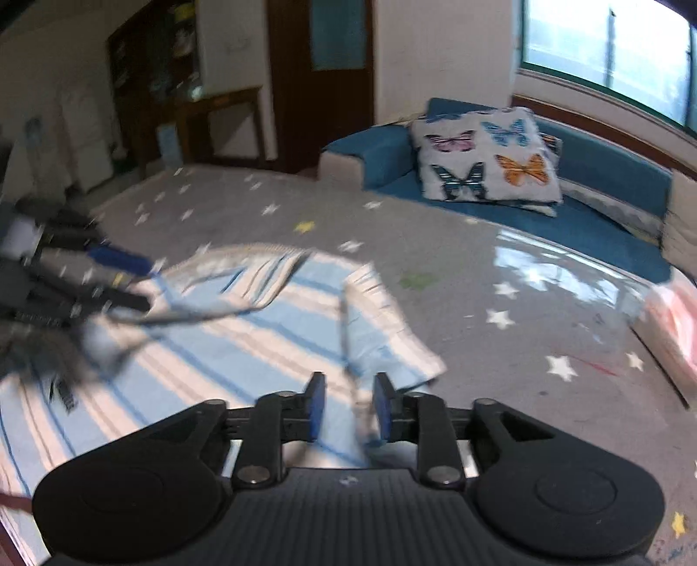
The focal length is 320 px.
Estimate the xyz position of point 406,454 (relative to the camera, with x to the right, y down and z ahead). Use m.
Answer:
(0.035, 0.088, 0.174)

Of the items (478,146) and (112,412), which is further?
(478,146)

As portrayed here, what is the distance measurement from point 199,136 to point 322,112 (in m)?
1.24

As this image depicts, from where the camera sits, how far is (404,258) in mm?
330

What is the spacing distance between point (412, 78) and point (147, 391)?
193.0 cm

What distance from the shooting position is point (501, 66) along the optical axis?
121.5 centimetres

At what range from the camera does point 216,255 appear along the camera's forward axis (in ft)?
1.14

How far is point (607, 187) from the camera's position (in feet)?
3.68

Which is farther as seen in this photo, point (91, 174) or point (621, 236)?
point (91, 174)

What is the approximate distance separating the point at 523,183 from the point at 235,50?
2.27 meters

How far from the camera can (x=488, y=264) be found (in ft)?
1.05

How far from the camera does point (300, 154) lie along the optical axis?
2377mm

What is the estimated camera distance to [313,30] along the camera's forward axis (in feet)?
5.80

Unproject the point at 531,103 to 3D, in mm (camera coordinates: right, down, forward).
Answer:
(1066, -1164, 1394)

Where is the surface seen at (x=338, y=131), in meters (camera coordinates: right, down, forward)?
(-0.067, -1.225, 2.077)

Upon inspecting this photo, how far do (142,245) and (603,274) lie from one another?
0.61 meters

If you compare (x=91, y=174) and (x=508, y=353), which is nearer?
(x=508, y=353)

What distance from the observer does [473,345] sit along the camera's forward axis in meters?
0.24

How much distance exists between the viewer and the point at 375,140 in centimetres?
119.8

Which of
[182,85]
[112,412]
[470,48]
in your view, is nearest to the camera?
[112,412]

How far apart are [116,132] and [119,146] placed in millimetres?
221

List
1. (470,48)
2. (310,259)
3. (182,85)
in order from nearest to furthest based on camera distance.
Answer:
(310,259), (470,48), (182,85)

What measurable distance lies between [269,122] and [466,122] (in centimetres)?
156.9
